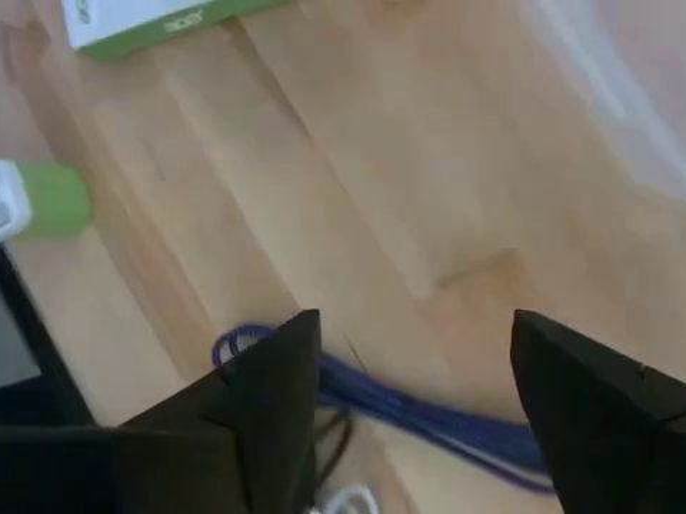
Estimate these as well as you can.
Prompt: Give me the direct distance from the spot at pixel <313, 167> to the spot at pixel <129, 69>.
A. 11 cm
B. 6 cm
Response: A.

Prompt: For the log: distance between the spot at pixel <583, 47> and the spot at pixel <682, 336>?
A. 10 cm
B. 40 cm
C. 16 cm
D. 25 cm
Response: A.

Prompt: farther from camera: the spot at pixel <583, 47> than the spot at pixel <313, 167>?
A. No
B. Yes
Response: A.

